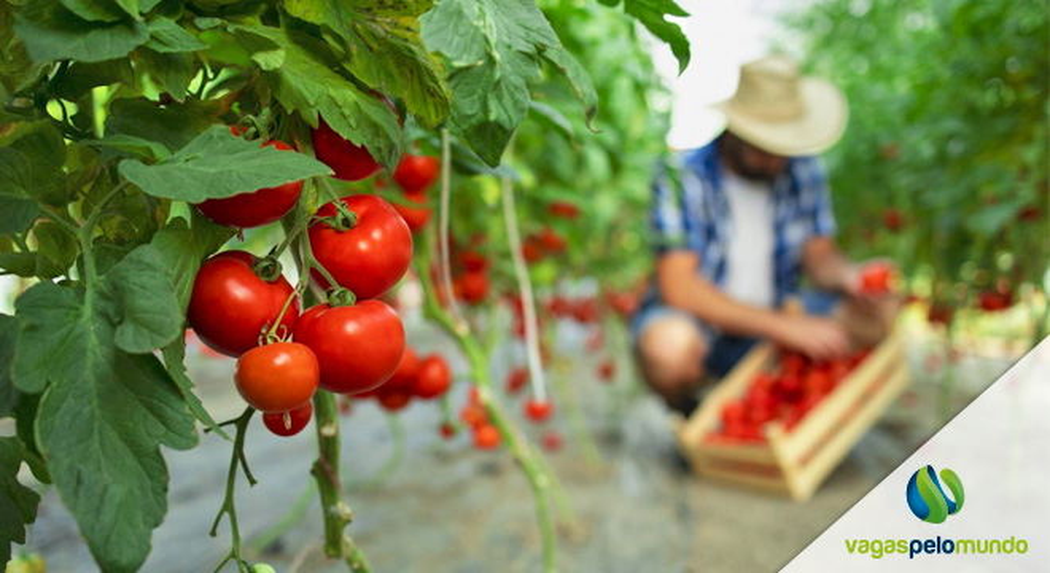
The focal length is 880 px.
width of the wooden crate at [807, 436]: 12.6 inches
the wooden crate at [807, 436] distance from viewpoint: 69.4 inches
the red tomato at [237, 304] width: 2.5 inches
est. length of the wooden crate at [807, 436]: 19.3 inches
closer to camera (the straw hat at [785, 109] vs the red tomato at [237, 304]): The red tomato
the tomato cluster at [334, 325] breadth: 6.3 inches
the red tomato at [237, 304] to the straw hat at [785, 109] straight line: 80.7 inches
